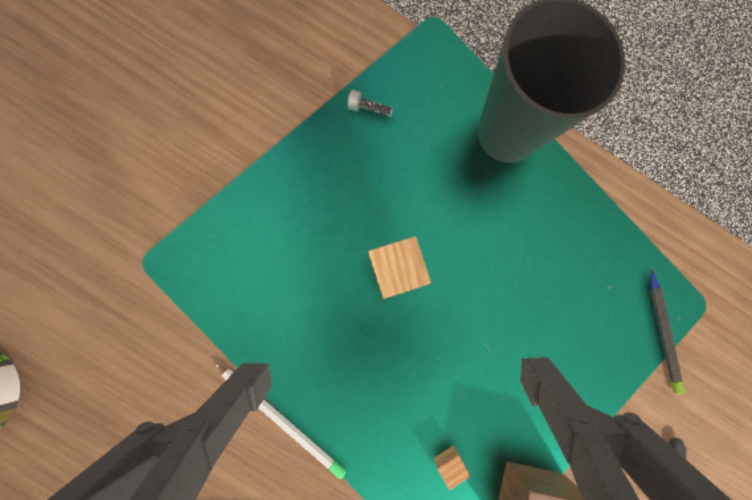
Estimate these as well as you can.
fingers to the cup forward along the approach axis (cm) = 17.8
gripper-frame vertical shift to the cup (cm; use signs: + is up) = 15.3
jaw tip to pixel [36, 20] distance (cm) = 41.7
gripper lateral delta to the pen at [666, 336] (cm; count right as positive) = 23.1
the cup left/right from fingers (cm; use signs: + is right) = 11.6
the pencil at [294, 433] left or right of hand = left
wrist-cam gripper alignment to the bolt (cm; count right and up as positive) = -3.2, 13.4
